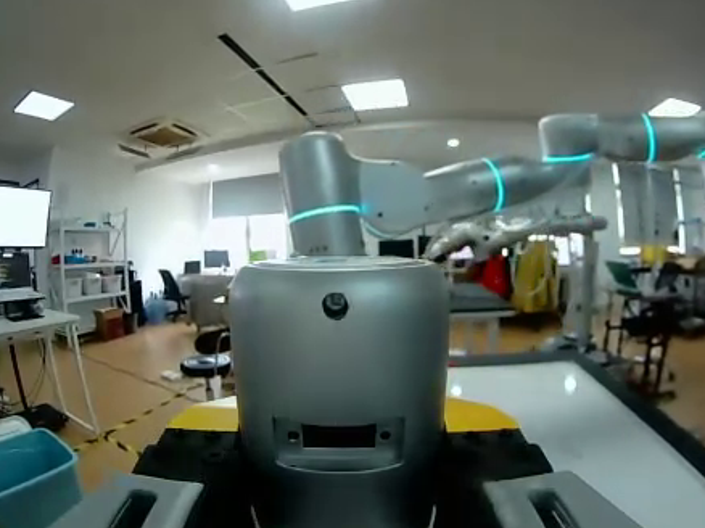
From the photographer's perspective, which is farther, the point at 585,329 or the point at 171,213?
the point at 171,213

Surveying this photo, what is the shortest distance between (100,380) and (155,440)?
3.990ft

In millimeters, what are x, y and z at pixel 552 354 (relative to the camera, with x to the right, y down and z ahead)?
(511, 236, 743)

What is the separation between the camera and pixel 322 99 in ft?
10.746

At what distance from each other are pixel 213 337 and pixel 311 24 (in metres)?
2.139

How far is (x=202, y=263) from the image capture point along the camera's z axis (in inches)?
212.22

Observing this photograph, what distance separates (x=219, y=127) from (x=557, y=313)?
507.0 cm

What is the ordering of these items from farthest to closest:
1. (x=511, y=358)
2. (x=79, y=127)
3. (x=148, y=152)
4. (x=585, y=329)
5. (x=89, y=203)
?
(x=148, y=152), (x=89, y=203), (x=79, y=127), (x=585, y=329), (x=511, y=358)

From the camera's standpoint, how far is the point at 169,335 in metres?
3.920

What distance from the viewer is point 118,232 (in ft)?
13.607

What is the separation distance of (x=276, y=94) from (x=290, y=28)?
1.130m

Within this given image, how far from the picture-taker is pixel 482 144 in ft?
14.115

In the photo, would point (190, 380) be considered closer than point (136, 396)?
No

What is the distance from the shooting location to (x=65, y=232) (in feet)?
10.893

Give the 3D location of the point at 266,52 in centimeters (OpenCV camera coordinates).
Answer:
(-68.0, -166.9, 225.9)

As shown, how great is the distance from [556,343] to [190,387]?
2843mm

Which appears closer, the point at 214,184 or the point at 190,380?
the point at 190,380

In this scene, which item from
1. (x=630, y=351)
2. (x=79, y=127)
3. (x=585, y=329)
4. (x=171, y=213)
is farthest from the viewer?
(x=171, y=213)

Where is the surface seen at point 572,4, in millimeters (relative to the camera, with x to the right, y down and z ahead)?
(1483, -1721, 1408)

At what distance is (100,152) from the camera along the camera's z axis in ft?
12.123

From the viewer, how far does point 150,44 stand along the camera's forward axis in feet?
5.924

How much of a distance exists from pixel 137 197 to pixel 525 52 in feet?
17.606

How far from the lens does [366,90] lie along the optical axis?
9.931 feet
